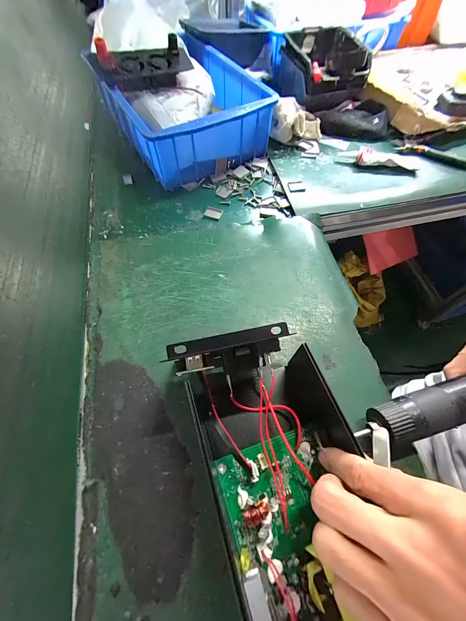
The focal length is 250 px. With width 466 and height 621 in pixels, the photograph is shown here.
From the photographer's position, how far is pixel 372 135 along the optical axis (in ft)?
1.42

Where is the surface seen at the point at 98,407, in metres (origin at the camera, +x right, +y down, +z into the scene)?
(-0.123, 0.089, 0.233)

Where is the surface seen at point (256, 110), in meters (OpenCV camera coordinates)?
(0.031, -0.267, 0.339)

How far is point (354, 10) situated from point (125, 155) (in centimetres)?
53.7

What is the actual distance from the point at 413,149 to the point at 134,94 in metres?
0.44

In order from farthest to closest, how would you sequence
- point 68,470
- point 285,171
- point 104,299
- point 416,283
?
point 416,283, point 285,171, point 104,299, point 68,470

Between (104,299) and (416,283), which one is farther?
(416,283)

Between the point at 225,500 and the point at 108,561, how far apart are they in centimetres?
9.0

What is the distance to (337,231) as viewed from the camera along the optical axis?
0.40 metres

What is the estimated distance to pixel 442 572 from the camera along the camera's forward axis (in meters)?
0.10

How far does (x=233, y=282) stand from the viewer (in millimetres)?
302

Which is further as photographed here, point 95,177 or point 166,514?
point 95,177

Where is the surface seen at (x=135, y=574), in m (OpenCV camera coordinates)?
(-0.068, 0.185, 0.178)

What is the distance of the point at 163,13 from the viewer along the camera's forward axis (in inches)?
18.48

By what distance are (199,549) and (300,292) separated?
24.8 centimetres

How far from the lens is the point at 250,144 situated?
38.4 centimetres

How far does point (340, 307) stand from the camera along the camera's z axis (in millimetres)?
287

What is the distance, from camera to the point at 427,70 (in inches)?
18.83

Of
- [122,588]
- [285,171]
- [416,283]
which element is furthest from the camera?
[416,283]

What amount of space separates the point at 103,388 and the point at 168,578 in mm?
151

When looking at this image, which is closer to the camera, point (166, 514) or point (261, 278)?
point (166, 514)

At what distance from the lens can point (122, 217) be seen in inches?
13.59

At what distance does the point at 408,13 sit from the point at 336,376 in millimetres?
689
